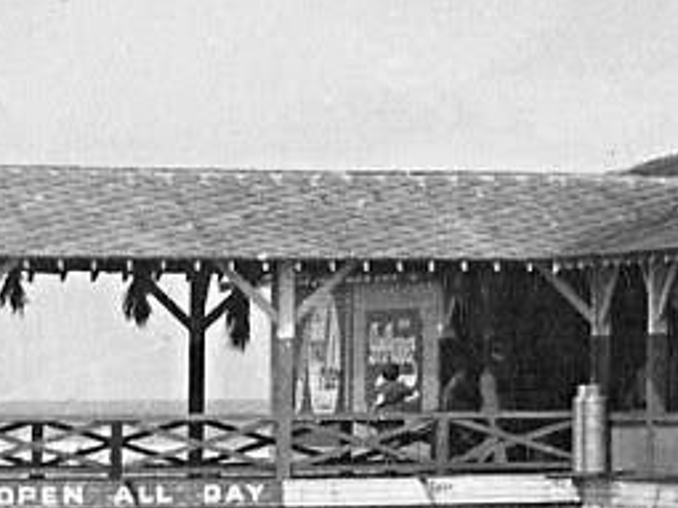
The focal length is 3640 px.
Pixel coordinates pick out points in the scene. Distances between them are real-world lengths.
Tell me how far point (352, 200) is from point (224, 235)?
7.01 ft

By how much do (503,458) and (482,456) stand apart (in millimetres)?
229

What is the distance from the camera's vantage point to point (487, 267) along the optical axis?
38358 millimetres

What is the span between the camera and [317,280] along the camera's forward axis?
132ft

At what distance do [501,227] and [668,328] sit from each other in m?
2.09

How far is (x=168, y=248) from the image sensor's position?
36823 mm

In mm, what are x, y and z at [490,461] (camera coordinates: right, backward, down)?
(1617, -38885, 2215)

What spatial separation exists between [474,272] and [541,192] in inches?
54.5

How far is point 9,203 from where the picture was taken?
37.8m

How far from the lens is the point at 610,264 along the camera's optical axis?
3724cm

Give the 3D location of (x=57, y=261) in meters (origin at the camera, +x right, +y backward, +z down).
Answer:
(-2.80, -36.43, 0.08)

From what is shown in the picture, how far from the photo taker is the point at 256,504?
1461 inches

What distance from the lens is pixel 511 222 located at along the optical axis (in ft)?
128

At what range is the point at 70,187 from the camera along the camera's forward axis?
1518 inches

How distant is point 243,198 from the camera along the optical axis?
3891 centimetres

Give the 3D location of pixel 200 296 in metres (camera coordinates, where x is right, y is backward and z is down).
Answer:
(-1.53, -40.62, 0.47)

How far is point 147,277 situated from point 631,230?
5.16 meters

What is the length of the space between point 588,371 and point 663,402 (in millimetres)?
2883
